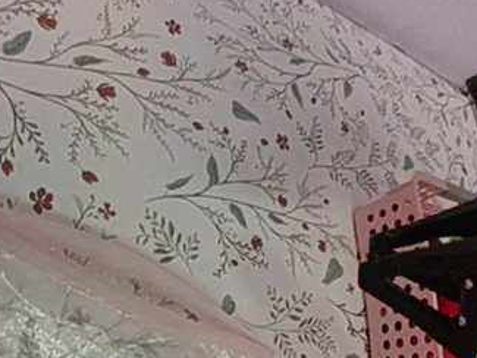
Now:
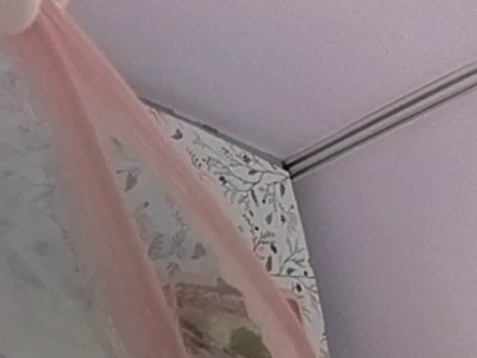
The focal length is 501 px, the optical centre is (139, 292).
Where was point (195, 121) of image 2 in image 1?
[388, 40]
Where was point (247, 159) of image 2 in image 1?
[434, 81]
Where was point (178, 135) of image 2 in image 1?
[378, 52]
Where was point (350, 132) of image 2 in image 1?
out of view
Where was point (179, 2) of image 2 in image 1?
out of view
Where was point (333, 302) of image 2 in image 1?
out of view
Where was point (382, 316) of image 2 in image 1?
out of view
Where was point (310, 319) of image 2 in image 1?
out of view
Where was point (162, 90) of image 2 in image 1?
[360, 7]
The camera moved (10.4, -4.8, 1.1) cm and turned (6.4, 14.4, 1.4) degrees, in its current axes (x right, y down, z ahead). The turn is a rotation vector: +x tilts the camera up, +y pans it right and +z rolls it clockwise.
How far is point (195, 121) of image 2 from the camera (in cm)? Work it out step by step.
Match in image 1: (388, 40)
Lens distortion: too large to triangulate
Depth by eye ≈ 70.3 cm
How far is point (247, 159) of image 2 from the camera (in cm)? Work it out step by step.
Match in image 1: (434, 81)
Lens distortion: too large to triangulate
Depth by eye ≈ 73.9 cm
